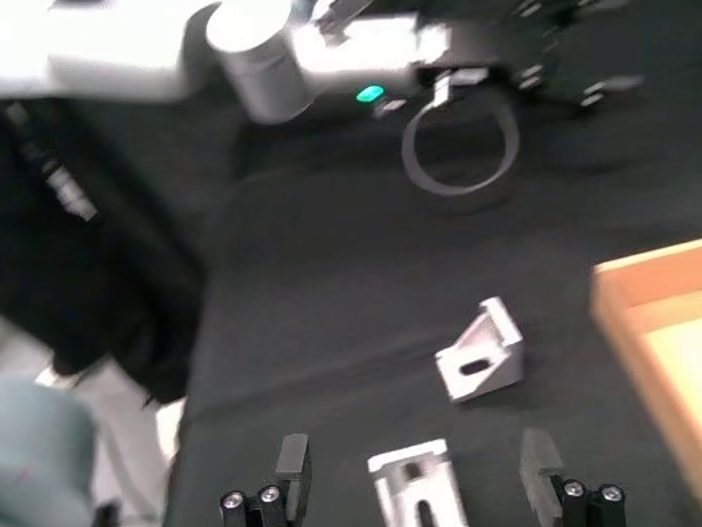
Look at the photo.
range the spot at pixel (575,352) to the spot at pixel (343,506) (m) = 0.162
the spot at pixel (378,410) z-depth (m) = 0.315
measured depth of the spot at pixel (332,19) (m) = 0.366
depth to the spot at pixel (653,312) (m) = 0.315
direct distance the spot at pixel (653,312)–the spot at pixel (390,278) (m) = 0.177
